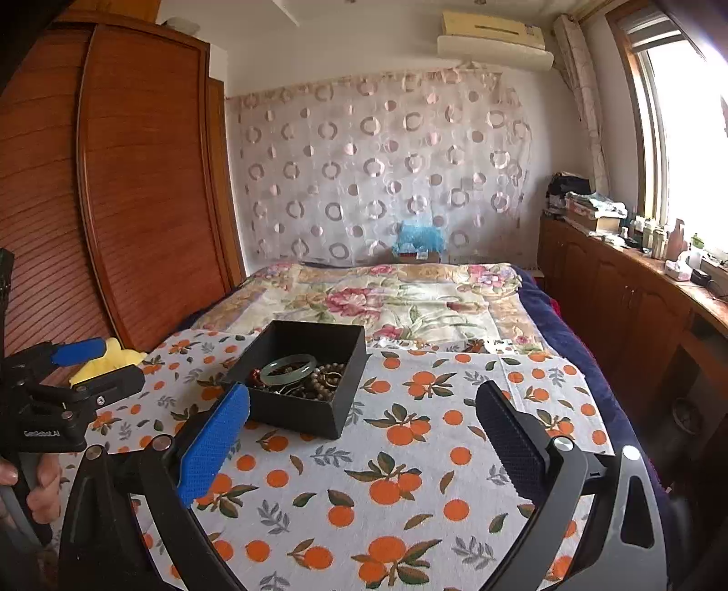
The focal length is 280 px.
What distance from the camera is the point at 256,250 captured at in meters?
2.299

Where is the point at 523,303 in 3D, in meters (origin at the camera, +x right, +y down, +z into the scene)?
(0.679, -0.014, 1.053)

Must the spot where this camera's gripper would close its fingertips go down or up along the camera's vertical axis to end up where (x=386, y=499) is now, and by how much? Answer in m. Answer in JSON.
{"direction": "down", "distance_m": 0.124}

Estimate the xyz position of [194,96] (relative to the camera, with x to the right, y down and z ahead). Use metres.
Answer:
(-0.806, -1.012, 0.873)

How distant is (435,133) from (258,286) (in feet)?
5.169

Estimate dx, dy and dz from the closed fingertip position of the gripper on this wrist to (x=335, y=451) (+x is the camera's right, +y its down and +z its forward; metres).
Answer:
(-0.027, 0.103, 0.114)

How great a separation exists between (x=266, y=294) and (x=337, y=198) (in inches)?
43.58

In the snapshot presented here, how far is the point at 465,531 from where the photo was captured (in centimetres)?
15.5

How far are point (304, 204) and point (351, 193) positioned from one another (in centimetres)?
37.9

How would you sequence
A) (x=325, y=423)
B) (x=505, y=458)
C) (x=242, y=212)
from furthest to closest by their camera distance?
(x=242, y=212)
(x=325, y=423)
(x=505, y=458)

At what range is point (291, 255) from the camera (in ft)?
7.459

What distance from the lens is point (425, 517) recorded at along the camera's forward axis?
173 millimetres

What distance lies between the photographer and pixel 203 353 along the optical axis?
40.3 cm

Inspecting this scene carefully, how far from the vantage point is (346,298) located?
1.220 m

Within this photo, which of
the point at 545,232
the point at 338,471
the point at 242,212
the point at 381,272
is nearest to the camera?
the point at 338,471

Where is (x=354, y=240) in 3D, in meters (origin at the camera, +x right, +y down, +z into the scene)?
(-0.063, -0.516, 2.141)

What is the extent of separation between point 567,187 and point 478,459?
6.619ft

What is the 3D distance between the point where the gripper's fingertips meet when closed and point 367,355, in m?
0.245

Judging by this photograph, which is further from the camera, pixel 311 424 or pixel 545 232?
pixel 545 232

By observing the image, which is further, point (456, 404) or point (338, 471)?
point (456, 404)

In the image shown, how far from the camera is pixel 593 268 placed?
1167 millimetres

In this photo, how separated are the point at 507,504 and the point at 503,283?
1.213m

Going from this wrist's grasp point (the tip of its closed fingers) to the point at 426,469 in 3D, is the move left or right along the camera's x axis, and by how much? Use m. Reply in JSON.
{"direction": "right", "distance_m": 0.055}

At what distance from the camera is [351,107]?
1.677 meters

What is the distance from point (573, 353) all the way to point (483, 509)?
2.572ft

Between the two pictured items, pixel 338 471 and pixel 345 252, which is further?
pixel 345 252

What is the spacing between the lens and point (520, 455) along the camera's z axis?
2.62 inches
